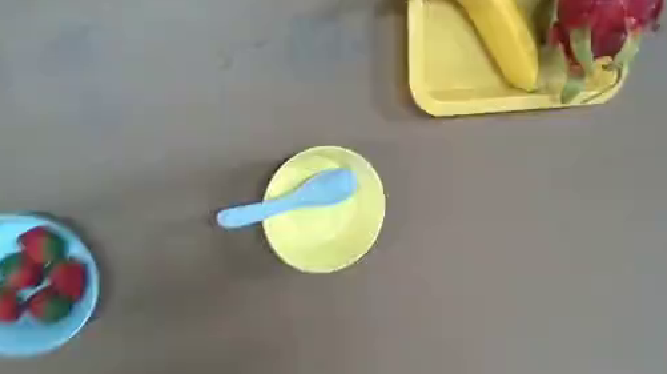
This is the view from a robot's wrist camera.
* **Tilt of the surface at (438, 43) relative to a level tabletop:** 1 deg
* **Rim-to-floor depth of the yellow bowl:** 4.2cm
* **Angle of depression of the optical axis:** 69 deg
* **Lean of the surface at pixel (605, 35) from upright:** 61 deg
